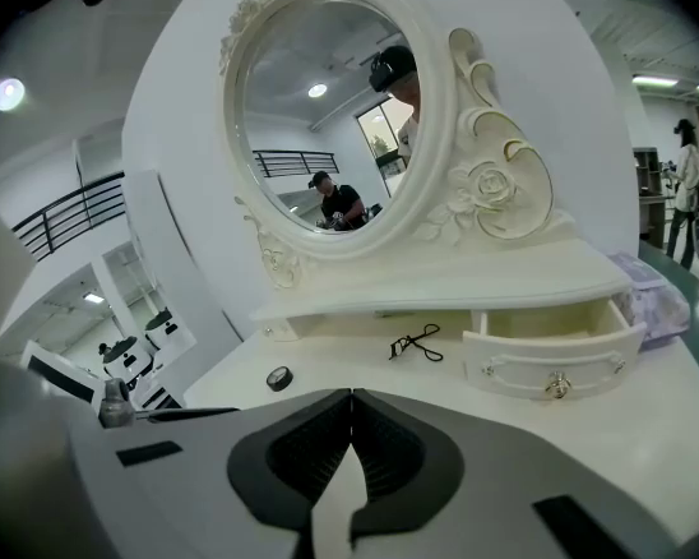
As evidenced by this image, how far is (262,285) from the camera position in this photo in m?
0.682

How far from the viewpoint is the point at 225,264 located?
801 millimetres

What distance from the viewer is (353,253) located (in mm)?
376

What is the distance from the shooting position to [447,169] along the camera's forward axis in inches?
9.31

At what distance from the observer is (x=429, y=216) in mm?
284

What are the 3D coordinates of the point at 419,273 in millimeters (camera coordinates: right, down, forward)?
(114, -10, 305)

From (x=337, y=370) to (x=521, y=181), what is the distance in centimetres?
39.4

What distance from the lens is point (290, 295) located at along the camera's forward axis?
0.560 m

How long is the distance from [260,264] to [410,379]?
0.571m

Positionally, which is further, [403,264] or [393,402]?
[403,264]

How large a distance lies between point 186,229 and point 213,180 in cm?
60.3

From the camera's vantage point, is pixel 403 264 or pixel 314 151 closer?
pixel 403 264

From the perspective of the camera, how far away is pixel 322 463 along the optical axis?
0.069m

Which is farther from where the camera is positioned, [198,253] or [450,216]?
[198,253]

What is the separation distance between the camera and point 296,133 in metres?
4.131

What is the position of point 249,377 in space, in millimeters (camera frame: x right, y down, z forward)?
(-236, 224, 389)

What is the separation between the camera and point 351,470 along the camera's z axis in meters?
0.143

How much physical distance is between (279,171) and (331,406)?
208.21 inches

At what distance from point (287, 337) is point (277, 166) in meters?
5.016

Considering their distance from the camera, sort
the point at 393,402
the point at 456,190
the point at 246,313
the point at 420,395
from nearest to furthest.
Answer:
the point at 393,402 → the point at 420,395 → the point at 456,190 → the point at 246,313

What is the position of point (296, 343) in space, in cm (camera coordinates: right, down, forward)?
(-13.1, 15.7, 44.9)

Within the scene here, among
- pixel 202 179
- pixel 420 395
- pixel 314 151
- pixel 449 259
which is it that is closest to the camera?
pixel 420 395

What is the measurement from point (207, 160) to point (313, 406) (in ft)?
2.709
